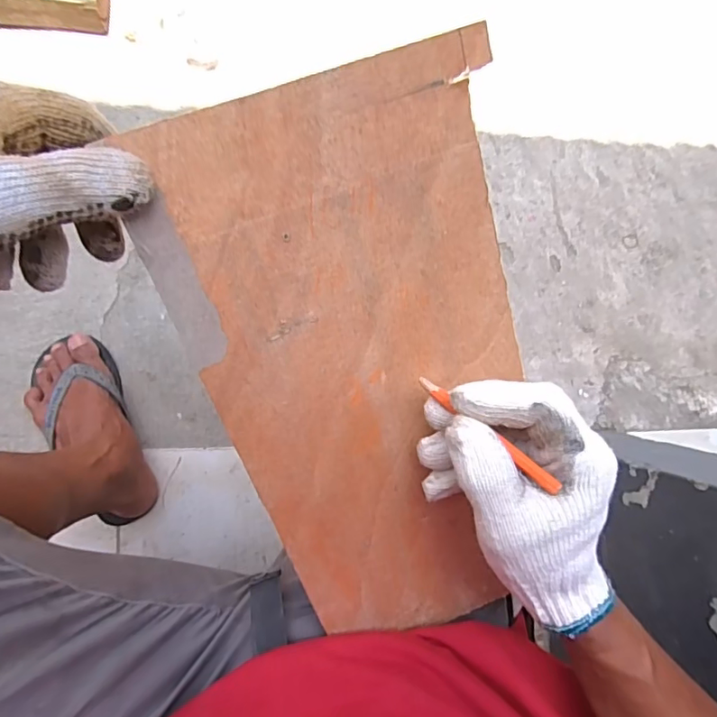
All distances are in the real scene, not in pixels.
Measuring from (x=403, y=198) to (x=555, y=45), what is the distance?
1014 millimetres

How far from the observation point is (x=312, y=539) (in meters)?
0.333

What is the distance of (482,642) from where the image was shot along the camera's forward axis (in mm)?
367

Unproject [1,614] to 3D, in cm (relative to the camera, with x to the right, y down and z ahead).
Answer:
(-18.5, 13.2, 26.5)

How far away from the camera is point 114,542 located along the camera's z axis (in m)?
0.665

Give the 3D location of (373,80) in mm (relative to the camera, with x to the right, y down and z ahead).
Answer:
(8, -138, 248)

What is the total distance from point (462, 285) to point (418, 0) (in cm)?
97.1

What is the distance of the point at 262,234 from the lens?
0.855 feet

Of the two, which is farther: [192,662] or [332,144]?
[192,662]

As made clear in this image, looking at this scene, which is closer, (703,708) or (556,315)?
(703,708)

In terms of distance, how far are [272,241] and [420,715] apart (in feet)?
0.974

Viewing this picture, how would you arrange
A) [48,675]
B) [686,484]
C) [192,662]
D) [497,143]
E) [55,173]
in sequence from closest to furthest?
[55,173] < [48,675] < [192,662] < [686,484] < [497,143]

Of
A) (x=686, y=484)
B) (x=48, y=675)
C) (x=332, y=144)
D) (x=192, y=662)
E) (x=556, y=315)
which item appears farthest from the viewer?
(x=556, y=315)

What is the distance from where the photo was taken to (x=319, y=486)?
322 millimetres

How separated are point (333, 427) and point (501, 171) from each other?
77.4 cm

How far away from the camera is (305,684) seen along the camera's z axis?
33.3 centimetres

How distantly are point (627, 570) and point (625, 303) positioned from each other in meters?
0.475

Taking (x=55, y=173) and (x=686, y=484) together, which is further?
(x=686, y=484)

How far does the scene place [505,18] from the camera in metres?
1.016

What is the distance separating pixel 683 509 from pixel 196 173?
529mm

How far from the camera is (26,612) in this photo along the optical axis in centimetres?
27.9

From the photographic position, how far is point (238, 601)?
1.378 ft

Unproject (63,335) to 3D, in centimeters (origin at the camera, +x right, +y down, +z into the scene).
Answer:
(-41.1, -3.3, 70.7)
